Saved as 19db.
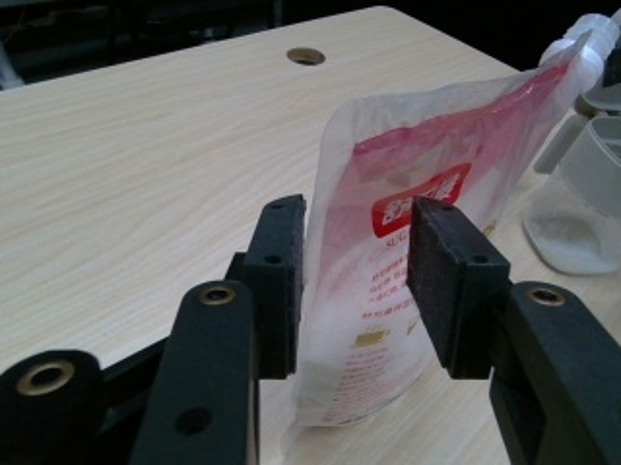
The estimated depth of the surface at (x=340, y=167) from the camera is 9.8 cm.
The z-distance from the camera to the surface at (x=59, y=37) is 173.2 cm.
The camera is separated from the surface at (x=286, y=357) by 8.8 cm.
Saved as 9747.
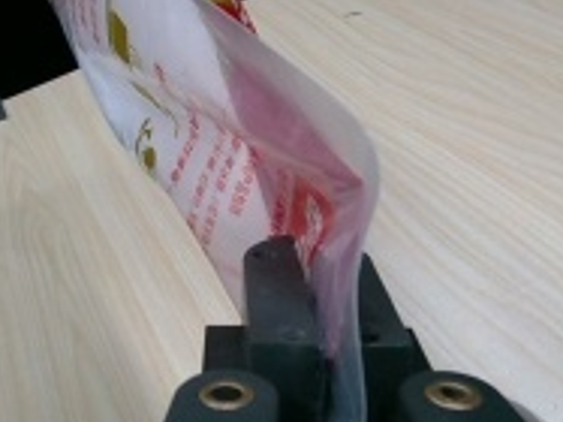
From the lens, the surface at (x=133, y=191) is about 44.4 cm away.
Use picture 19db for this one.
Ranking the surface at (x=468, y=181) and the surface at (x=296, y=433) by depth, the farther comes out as the surface at (x=296, y=433).
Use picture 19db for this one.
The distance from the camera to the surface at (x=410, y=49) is 58.3 cm.
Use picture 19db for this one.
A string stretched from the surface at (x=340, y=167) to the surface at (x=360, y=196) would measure 1.0 cm.
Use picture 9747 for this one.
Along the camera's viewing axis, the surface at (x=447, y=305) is 32.8 cm out.
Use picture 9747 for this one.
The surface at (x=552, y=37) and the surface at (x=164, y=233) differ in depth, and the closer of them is the surface at (x=164, y=233).
